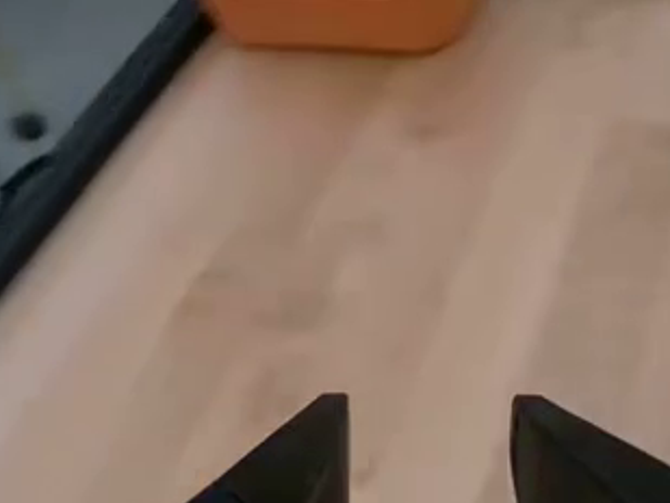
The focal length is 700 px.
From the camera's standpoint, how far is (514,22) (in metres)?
0.48

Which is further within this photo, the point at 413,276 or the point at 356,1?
the point at 356,1

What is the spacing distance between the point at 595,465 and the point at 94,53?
238.1 centimetres

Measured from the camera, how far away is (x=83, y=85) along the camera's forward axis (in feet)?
7.04

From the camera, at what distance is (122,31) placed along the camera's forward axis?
2287 mm

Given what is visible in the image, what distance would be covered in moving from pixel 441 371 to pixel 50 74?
219.1 centimetres

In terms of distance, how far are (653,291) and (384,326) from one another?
0.13 m

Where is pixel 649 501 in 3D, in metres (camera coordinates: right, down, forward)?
(0.031, 0.025, 0.066)

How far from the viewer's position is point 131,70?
19.93 inches

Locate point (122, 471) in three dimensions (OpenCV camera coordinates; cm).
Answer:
(-10.1, 10.5, 33.1)

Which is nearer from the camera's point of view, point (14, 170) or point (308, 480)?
point (308, 480)

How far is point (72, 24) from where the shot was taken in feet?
7.82

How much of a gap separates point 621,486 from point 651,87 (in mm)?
393

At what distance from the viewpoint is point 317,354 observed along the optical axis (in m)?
0.35

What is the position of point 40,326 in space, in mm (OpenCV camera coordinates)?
(-165, 43, 402)

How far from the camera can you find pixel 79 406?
361 millimetres

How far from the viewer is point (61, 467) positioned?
341mm

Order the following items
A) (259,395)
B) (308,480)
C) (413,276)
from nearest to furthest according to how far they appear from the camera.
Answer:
(308,480), (259,395), (413,276)

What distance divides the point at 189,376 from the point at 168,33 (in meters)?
0.28

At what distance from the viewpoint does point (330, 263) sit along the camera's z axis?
38.2 centimetres

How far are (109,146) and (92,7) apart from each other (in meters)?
2.16

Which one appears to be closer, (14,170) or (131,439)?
(131,439)

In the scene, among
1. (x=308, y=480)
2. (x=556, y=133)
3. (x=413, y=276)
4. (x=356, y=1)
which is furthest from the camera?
(x=356, y=1)
